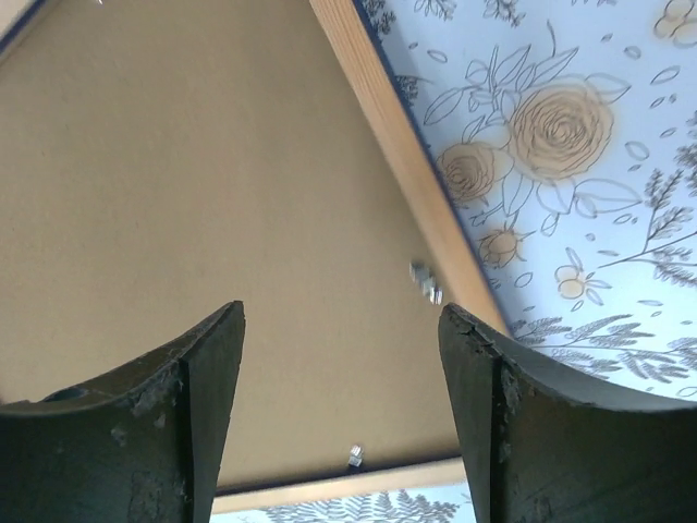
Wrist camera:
Need depth of the point at (695, 215) from the camera. Roughly is fine.
It's 17 centimeters away.
I need to know: is the point at (550, 210) over 30 centimeters from the camera? (yes/no)
No.
What's the z-distance of the point at (494, 446) from the camera? Roughly is fine.
That's 10 centimeters.
